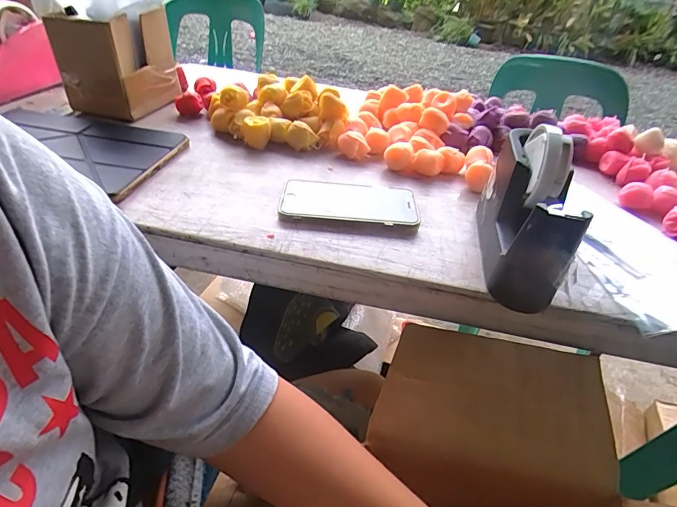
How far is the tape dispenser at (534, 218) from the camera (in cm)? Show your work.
Opposite edges: (570, 136), (497, 302)
Real span parallel to the image plane ≈ 17.9 cm
Span in pixels = √((570 − 497)² + (302 − 136)²) = 181 px
Focal length ≈ 420 px
Depth = focal length × real span / span in pixels = 420 × 17.9 / 181 = 41.5 cm
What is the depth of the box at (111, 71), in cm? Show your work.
Opposite edges: (56, 63), (175, 63)
Real span parallel to the image plane ≈ 18.1 cm
Span in pixels = 175 − 56 = 119 px
Depth = focal length × real span / span in pixels = 420 × 18.1 / 119 = 63.9 cm
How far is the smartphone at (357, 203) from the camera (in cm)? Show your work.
Opposite edges: (280, 198), (417, 208)
Real span parallel to the image plane ≈ 16.0 cm
Span in pixels = √((417 − 280)² + (208 − 198)²) = 137 px
Depth = focal length × real span / span in pixels = 420 × 16.0 / 137 = 49.1 cm
